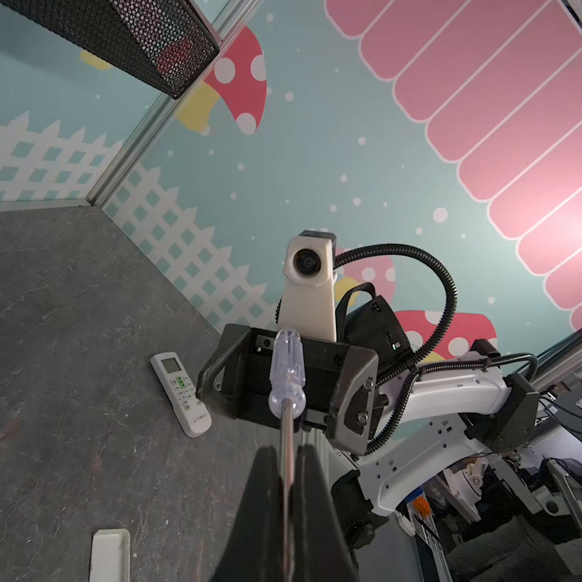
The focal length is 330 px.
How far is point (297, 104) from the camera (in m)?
0.704
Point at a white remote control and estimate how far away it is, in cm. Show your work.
Position in the image: (192, 413)
Edges: (161, 353), (202, 433)
Apparent span = sqrt((202 - 161)**2 + (433 - 353)**2) = 90 px
Actual span ~ 14.7 cm
Depth = focal length * actual span / apparent span = 330 * 14.7 / 90 = 53.9 cm
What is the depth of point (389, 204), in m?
0.725
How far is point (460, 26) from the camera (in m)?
0.635
